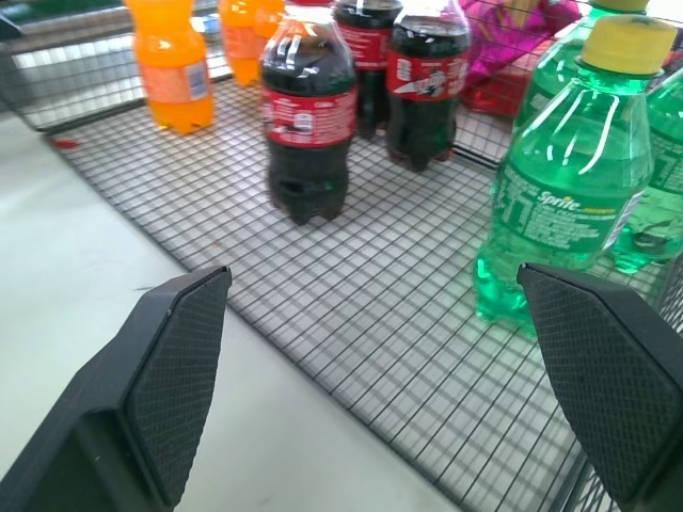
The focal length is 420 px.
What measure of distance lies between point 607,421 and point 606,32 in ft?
0.50

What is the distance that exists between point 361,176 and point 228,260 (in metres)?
0.15

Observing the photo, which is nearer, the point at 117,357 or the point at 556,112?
the point at 117,357

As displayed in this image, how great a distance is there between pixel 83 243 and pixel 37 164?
0.451 feet

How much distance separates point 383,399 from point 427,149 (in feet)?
0.73

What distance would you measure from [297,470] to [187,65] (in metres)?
0.34

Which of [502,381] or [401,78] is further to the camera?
[401,78]

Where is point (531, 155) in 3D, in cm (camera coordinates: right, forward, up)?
(8.8, 18.9, 4.5)

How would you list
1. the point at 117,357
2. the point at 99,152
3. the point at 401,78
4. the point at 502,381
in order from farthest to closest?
the point at 99,152
the point at 401,78
the point at 502,381
the point at 117,357

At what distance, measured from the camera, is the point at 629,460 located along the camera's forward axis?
0.07m

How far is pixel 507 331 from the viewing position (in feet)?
0.83

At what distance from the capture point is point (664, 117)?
23.8 cm

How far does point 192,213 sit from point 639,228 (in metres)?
0.32

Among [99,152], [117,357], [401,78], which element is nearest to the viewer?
[117,357]

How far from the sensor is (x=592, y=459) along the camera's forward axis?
75 mm

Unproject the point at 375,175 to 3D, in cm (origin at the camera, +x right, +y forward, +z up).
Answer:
(3.4, 37.5, 7.1)

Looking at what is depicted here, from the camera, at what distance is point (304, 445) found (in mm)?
201

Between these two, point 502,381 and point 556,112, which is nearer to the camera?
point 556,112

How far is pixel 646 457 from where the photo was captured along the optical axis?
63mm

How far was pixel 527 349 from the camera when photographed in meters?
0.24

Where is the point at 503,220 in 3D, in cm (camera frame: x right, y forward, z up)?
(8.4, 21.3, 1.8)

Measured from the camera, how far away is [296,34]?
0.820 ft

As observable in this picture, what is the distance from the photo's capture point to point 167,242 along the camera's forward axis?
30.4 cm
